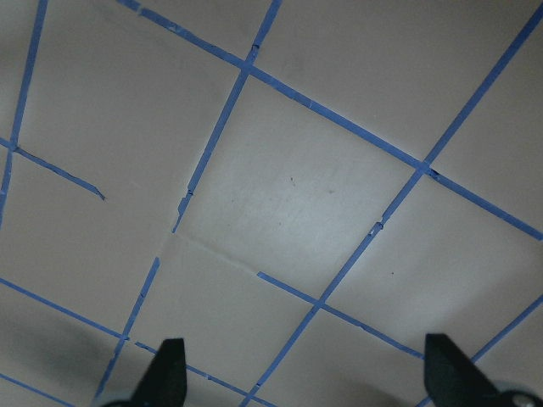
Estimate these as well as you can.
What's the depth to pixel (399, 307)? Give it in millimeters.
571

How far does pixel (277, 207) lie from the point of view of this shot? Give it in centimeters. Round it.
52

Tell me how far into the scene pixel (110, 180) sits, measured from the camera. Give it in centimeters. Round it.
54

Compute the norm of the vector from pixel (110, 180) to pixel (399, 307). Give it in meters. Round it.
0.44

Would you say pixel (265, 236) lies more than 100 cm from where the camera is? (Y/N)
N

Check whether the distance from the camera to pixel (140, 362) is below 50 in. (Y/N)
Y

